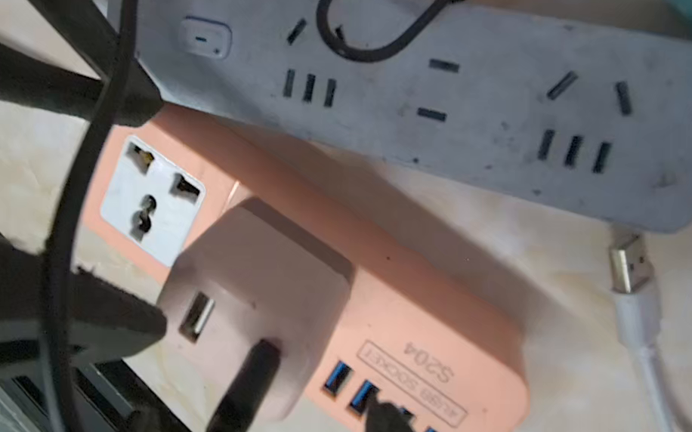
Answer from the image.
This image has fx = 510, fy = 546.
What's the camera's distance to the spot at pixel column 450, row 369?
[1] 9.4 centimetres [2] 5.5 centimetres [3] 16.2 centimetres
3
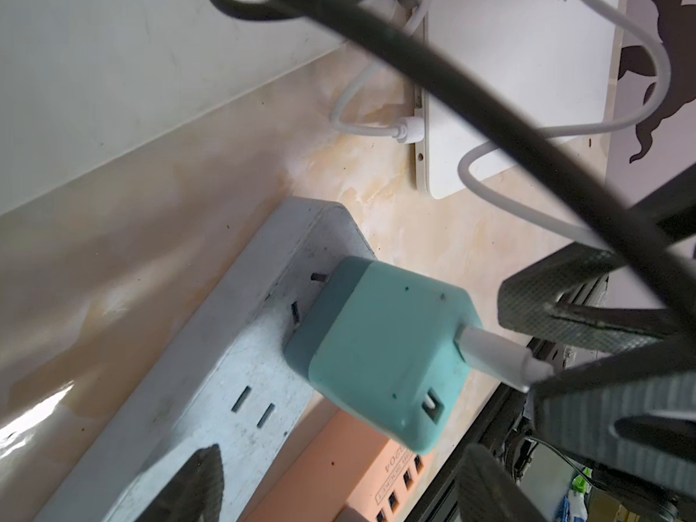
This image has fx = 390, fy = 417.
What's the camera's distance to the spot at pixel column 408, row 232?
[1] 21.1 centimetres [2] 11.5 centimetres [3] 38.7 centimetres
1
